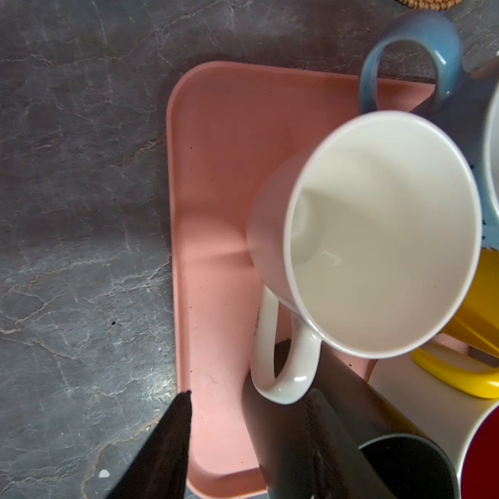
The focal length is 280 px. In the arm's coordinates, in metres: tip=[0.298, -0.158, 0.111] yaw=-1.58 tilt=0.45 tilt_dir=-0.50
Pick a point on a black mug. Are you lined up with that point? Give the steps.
Black mug: at (335, 440)
Where the gripper would land: (213, 317)
Gap right in the image ≈ 0.017 m
Gap up in the image ≈ 0.007 m (measured parallel to the ground, though from here the point appears below the landing spot)
Image right, in the arm's axes = (cos(yaw), sin(yaw)) = (cos(-1.58), sin(-1.58)) = (-0.009, -1.000)
Image up, in the arm's axes = (-sin(yaw), cos(yaw)) = (1.000, -0.009)
Move = gap right * image right + gap up * image up = 0.017 * (-0.009, -1.000) + 0.007 * (1.000, -0.009) = (0.007, -0.017) m
Target = tip + move = (0.298, -0.158) + (0.007, -0.017) = (0.305, -0.175) m
Length of the move = sqrt(0.007^2 + (-0.017)^2) = 0.018 m
Lined up (within 0.02 m)? 0.018 < 0.02, so yes
